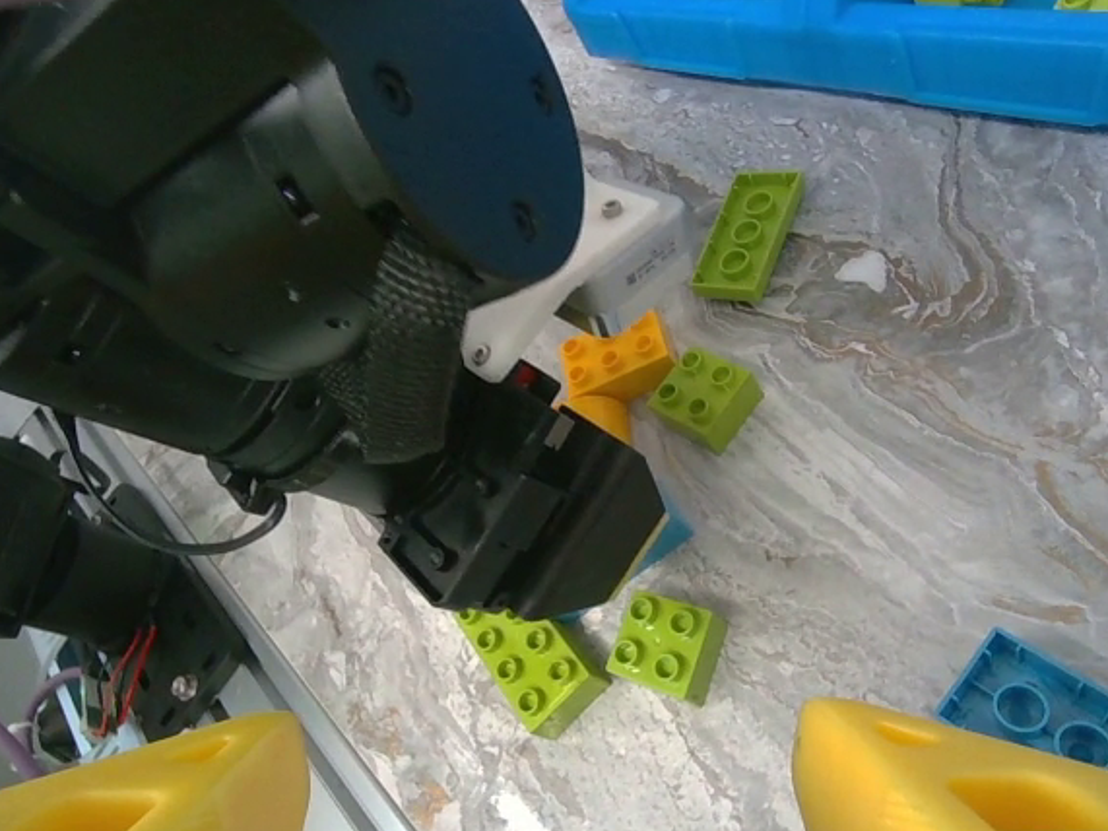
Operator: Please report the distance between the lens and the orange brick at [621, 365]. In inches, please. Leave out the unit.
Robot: 12.9
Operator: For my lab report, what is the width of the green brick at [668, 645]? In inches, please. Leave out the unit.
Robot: 1.4
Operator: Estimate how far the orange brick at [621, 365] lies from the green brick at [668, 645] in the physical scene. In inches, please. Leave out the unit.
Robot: 4.8
